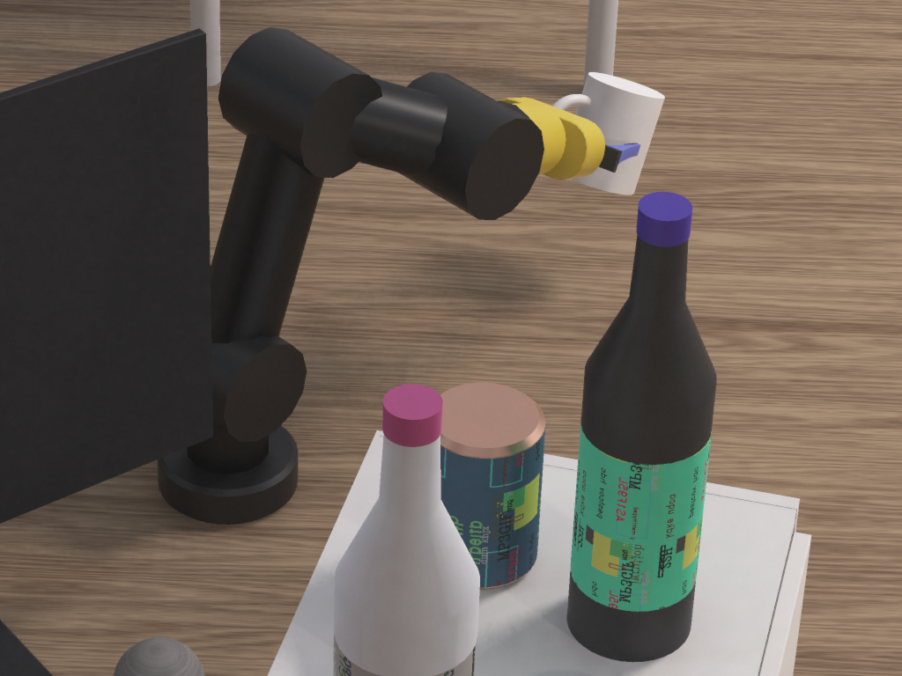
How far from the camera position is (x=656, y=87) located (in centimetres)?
289.7

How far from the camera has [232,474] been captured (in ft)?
7.615

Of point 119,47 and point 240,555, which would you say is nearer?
point 240,555

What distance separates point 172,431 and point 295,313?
403 millimetres

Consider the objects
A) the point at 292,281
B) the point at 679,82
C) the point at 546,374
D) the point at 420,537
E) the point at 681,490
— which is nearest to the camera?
the point at 420,537

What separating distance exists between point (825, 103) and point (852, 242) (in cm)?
24.4

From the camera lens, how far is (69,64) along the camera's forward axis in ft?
9.501

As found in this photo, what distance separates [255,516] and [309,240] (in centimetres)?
40.4

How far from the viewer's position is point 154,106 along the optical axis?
6.598ft

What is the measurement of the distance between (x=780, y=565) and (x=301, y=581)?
0.527 m

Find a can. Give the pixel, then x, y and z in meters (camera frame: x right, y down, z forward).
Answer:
(493, 476), at (0.026, 0.083, 1.773)

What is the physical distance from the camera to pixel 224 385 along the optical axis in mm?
2246

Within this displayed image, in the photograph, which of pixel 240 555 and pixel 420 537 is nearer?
pixel 420 537

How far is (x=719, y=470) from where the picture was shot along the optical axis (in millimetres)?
2403

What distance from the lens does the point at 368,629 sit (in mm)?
1525

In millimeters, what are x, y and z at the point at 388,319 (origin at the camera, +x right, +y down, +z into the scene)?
(-54, -16, 2560)

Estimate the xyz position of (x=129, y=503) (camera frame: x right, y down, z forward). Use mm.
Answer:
(-254, 131, 2344)

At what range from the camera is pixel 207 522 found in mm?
2325
